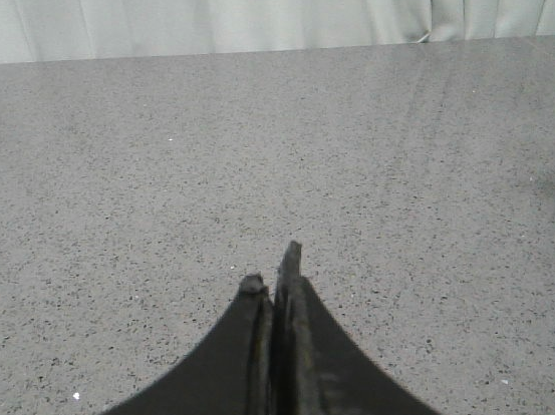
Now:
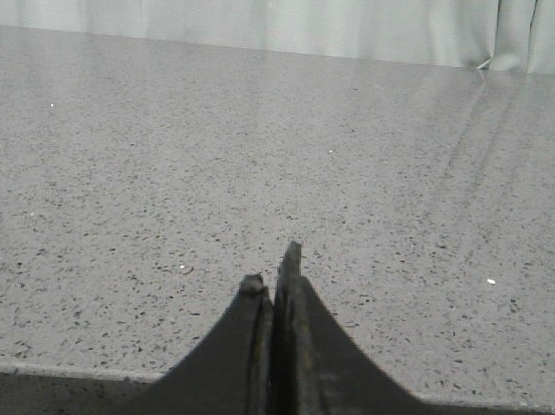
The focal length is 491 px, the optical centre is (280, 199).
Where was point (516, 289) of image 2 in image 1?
[430, 326]
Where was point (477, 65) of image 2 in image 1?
[417, 40]
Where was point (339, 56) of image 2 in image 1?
[286, 49]
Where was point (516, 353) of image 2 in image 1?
[425, 393]
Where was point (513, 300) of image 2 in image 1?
[427, 339]
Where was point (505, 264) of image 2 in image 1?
[424, 300]
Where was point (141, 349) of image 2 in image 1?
out of view
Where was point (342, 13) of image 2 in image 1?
[283, 8]
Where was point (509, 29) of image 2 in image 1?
[443, 2]
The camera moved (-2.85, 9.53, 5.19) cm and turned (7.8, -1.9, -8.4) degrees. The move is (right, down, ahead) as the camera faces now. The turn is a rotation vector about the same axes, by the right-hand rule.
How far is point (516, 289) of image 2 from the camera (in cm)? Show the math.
In image 1: (430, 326)
Lens distortion: small
Without the rotation = (430, 326) rotated by (-7.8, 1.9, 8.4) degrees = (429, 426)
Shift in y = 426 - 289 = 137 px
Pixels from centre = 426 - 199 = 227 px
Depth = (focal length · move down - pixels from centre · move ahead) / shift = (491 · 9.53 - 227 · 5.19) / 137 = (4679.23 - 1178.13) / 137 = 3501.1 / 137 = 25.6 cm
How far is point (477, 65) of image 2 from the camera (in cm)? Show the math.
In image 1: (417, 40)
Lens distortion: small
Without the rotation = (417, 40) rotated by (-7.8, 1.9, 8.4) degrees = (447, 132)
Shift in y = 132 - 65 = 67 px
Pixels from centre = 132 - 199 = -67 px
Depth = (focal length · move down - pixels from centre · move ahead) / shift = (491 · 9.53 - (-67) · 5.19) / 67 = (4679.23 - (-347.73)) / 67 = 5026.96 / 67 = 75.0 cm
